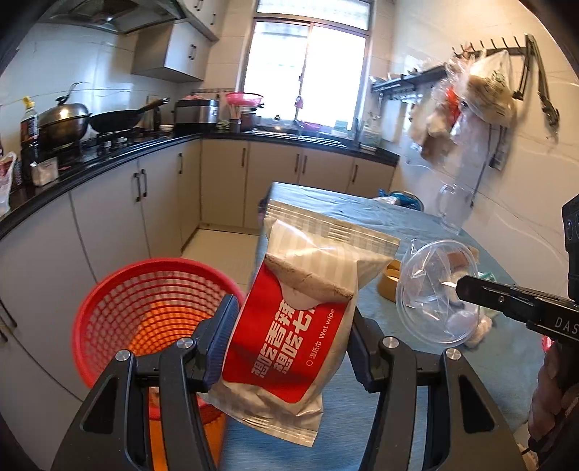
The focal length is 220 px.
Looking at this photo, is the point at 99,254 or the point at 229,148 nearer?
the point at 99,254

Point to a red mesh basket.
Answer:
(144, 319)

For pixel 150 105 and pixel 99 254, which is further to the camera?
pixel 150 105

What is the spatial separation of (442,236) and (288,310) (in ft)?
2.097

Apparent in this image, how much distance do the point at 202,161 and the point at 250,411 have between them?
1654mm

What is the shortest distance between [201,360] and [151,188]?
1.069 meters

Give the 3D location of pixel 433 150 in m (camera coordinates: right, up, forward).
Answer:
(0.829, 0.514, 0.992)

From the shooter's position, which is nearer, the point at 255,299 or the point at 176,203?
the point at 255,299

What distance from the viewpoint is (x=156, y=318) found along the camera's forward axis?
10.96 inches

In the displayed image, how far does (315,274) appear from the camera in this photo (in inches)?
3.44

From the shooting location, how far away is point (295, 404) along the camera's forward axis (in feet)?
0.254

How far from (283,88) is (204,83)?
0.754m

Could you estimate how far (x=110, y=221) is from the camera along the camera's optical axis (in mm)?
618

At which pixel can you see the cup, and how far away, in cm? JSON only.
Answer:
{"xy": [432, 294], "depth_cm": 13.5}

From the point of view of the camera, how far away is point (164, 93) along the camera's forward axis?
4.646 ft

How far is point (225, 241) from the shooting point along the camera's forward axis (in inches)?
65.20

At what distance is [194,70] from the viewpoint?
133.7cm

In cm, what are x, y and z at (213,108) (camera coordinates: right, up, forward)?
(-54.3, 95.8, 134.6)

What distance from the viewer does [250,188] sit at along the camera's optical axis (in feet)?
5.193
